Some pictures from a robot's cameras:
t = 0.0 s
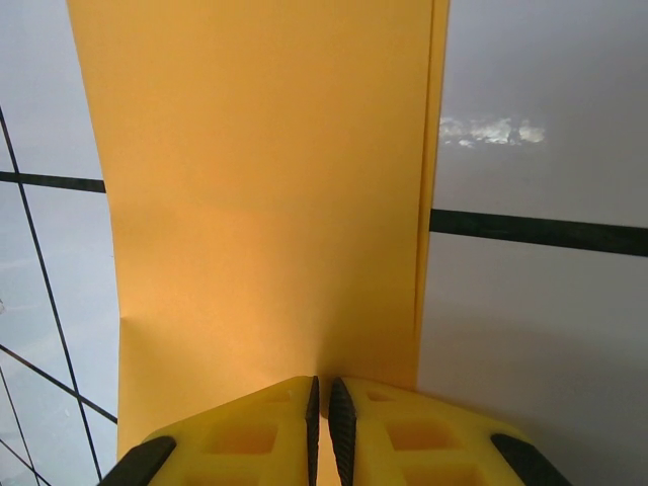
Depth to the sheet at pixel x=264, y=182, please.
About 8.5 cm.
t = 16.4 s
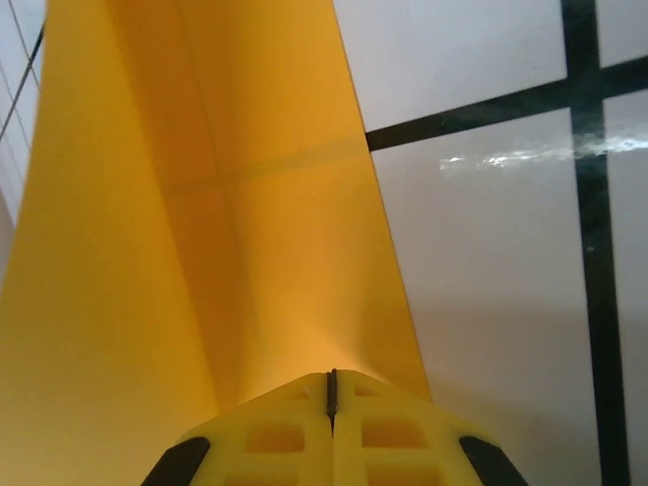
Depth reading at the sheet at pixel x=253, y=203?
About 12.0 cm.
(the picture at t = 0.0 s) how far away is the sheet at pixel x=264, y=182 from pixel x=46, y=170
About 10.0 cm.
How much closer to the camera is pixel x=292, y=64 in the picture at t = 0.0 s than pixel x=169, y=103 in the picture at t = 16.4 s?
5.3 cm.
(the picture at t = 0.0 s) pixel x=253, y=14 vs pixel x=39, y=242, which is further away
Pixel x=39, y=242.
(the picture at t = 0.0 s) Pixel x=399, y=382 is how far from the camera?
About 8.1 cm.
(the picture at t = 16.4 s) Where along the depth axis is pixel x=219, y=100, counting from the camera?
About 11.6 cm.
